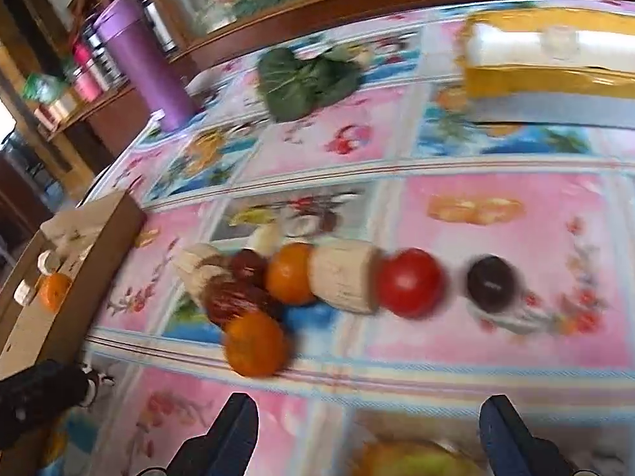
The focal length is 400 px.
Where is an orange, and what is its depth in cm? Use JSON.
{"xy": [252, 340], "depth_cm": 17.6}
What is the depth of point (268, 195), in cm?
28.8
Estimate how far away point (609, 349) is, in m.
0.15
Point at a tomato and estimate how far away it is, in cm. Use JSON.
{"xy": [410, 282], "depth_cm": 17.3}
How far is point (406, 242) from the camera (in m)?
0.22
